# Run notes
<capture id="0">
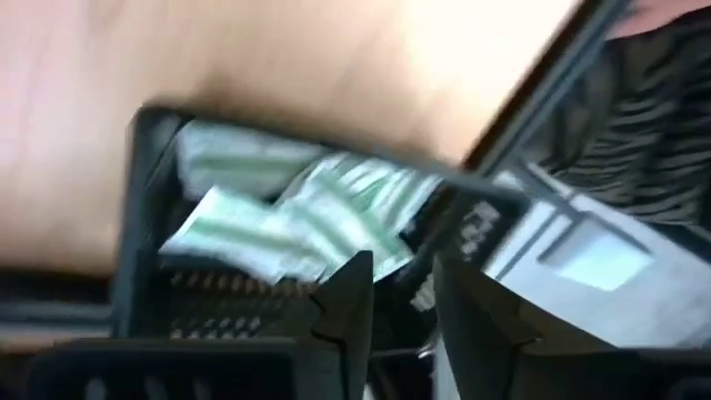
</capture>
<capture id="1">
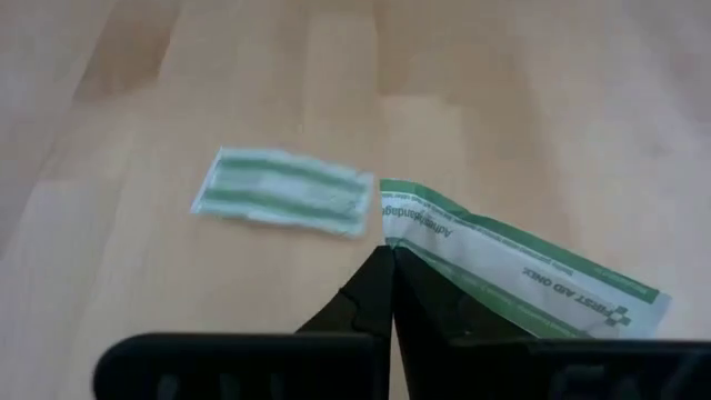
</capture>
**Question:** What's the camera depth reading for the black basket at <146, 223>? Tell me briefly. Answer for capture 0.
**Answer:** Approximately 0.127 m.

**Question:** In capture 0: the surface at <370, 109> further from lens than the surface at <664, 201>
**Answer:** No

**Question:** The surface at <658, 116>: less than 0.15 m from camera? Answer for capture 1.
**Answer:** No

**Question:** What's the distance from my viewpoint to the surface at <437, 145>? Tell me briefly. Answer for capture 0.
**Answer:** I'd say 0.222 m.

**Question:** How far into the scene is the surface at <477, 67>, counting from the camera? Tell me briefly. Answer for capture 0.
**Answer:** Looks like 0.201 m.

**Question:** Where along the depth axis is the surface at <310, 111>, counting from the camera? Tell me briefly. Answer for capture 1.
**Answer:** Approximately 0.216 m.

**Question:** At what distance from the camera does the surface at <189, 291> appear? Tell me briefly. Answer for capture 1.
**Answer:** 0.168 m or so.

